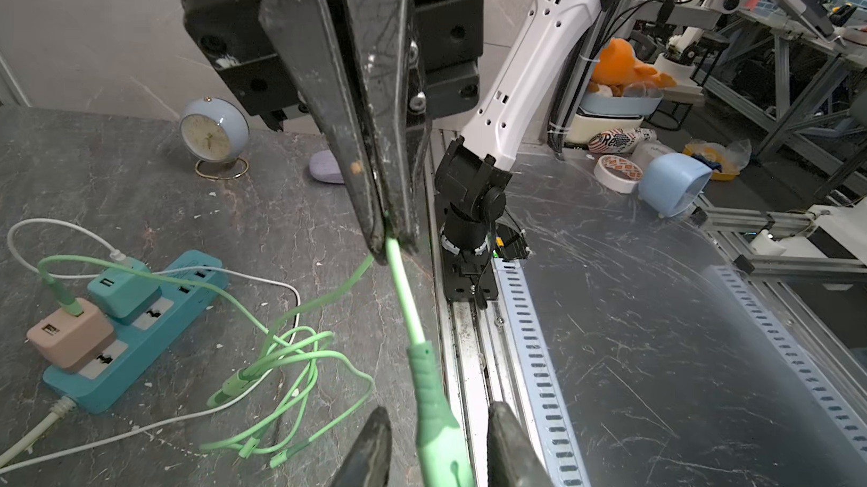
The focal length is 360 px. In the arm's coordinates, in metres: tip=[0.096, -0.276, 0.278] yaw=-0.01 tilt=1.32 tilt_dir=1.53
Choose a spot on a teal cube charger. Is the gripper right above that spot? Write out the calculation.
Teal cube charger: at (122, 292)
Going straight down, the gripper lands at: (439, 427)
Error right in the image ≈ -0.268 m
Error up in the image ≈ 0.169 m
Image right, in the arm's axes = (cos(yaw), sin(yaw)) = (cos(-0.01), sin(-0.01)) = (1.000, -0.010)
Image up, in the arm's axes = (-sin(yaw), cos(yaw)) = (0.010, 1.000)
Move = error right * image right + error up * image up = -0.268 * (1.000, -0.010) + 0.169 * (0.010, 1.000) = (-0.266, 0.172) m
New position = tip + move = (0.096, -0.276) + (-0.266, 0.172) = (-0.170, -0.104) m
Length of the move = sqrt((-0.266)^2 + 0.172^2) = 0.317 m
Lined up (within 0.02 m)? 0.317 >= 0.02, so no
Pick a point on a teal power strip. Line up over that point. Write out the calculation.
Teal power strip: at (105, 378)
Going straight down, the gripper lands at: (439, 427)
Error right in the image ≈ -0.263 m
Error up in the image ≈ 0.112 m
Image right, in the arm's axes = (cos(yaw), sin(yaw)) = (cos(-0.01), sin(-0.01)) = (1.000, -0.010)
Image up, in the arm's axes = (-sin(yaw), cos(yaw)) = (0.010, 1.000)
Move = error right * image right + error up * image up = -0.263 * (1.000, -0.010) + 0.112 * (0.010, 1.000) = (-0.262, 0.115) m
New position = tip + move = (0.096, -0.276) + (-0.262, 0.115) = (-0.166, -0.161) m
Length of the move = sqrt((-0.262)^2 + 0.115^2) = 0.286 m
Lined up before the move (within 0.02 m)? 0.286 >= 0.02, so no
